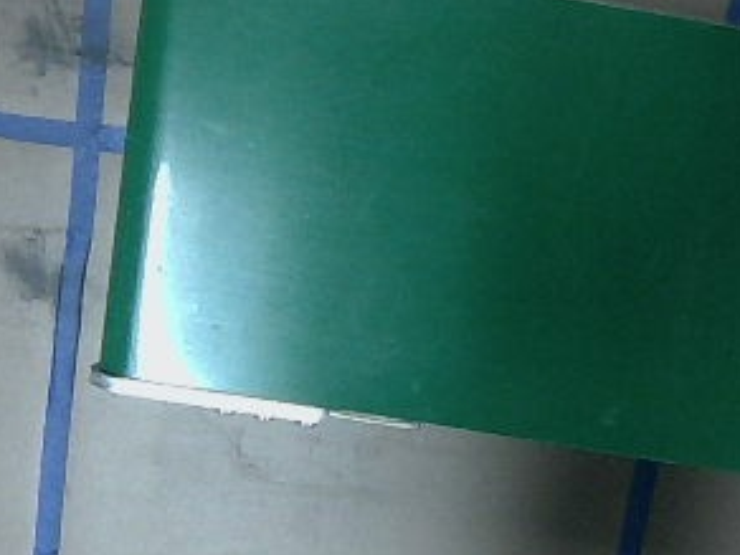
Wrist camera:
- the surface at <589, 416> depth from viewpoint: 40.5 centimeters
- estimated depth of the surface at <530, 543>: 48.4 centimeters
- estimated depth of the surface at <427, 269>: 40.2 centimeters
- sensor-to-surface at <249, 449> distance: 48.2 centimeters
